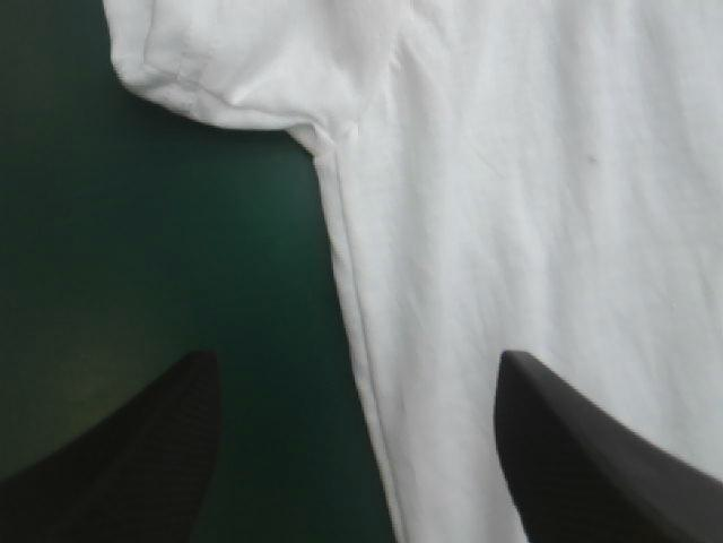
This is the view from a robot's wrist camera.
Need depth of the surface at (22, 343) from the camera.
Roughly 17.8 cm
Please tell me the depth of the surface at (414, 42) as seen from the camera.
Roughly 17.8 cm
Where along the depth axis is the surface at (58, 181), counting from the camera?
Roughly 17.8 cm
